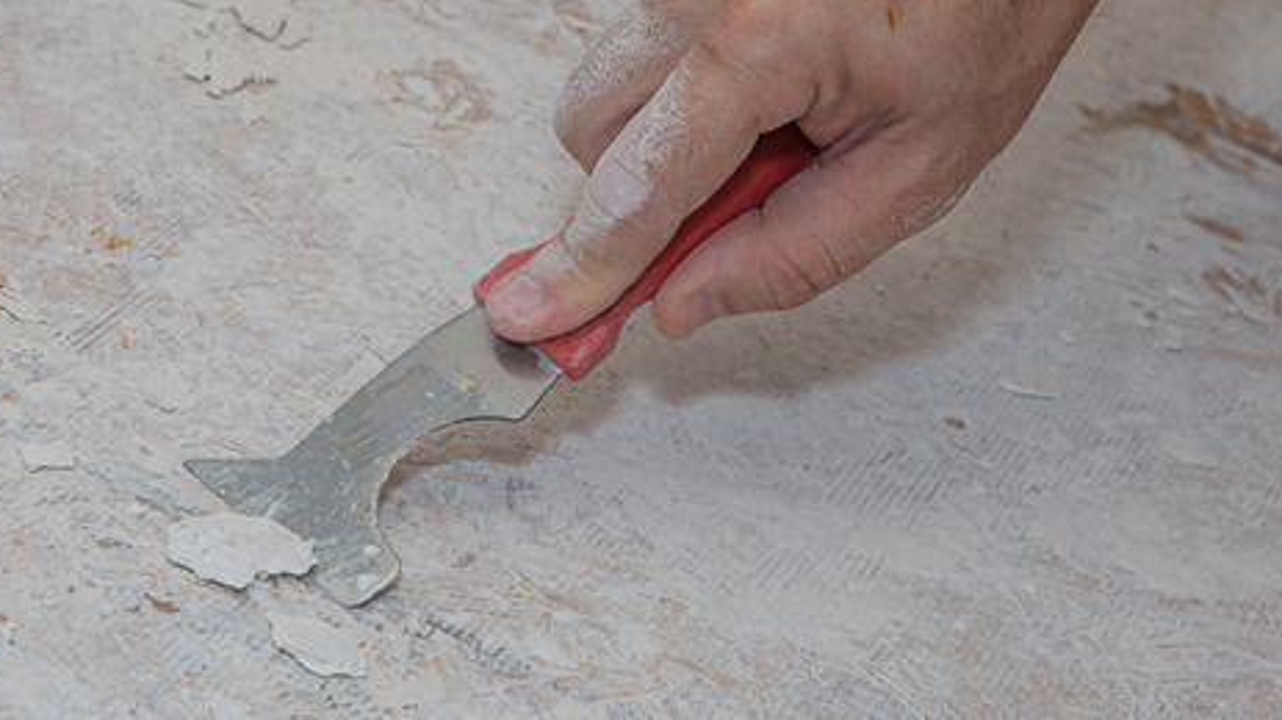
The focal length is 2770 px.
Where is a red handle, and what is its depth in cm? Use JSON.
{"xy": [688, 239], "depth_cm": 59.0}
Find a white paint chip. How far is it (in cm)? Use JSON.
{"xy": [236, 549], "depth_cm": 57.3}
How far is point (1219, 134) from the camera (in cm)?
78.5
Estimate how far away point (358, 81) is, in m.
0.70
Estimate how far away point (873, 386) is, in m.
0.67
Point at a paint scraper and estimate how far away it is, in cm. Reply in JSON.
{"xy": [455, 394], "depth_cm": 58.5}
